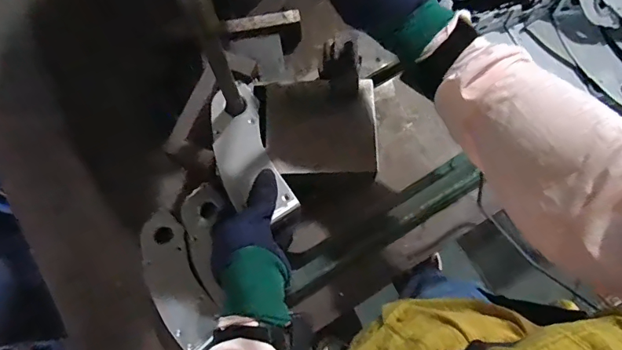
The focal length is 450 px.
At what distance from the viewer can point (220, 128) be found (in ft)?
1.686

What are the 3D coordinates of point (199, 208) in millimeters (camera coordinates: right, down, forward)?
(-143, 43, 571)

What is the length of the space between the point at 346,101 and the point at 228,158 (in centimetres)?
15.3

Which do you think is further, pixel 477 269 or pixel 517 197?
pixel 477 269

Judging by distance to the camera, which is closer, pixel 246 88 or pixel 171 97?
pixel 246 88

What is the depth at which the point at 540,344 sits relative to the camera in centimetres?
24.8

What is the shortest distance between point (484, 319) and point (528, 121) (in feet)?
0.560

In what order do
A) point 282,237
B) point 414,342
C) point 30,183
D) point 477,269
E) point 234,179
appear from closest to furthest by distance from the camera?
point 414,342, point 234,179, point 282,237, point 30,183, point 477,269

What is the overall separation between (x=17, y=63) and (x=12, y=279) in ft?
1.801

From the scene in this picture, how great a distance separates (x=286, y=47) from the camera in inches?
23.92

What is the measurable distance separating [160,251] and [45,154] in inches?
9.49

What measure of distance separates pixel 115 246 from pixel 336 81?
38.8 cm

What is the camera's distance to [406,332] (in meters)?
0.402

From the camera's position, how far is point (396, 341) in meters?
0.400

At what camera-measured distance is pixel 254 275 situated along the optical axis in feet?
1.380

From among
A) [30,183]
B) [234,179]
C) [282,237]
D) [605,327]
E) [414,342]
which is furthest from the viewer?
[30,183]

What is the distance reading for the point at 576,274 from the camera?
0.332 m

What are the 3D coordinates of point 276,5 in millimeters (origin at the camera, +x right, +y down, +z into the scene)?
(-50, -242, 637)

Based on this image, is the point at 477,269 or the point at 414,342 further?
the point at 477,269

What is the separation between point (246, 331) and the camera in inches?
15.53

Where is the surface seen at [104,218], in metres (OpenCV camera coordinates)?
(-0.295, 0.062, 0.639)

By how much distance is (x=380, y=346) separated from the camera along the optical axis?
0.414 m

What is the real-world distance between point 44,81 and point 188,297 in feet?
1.315
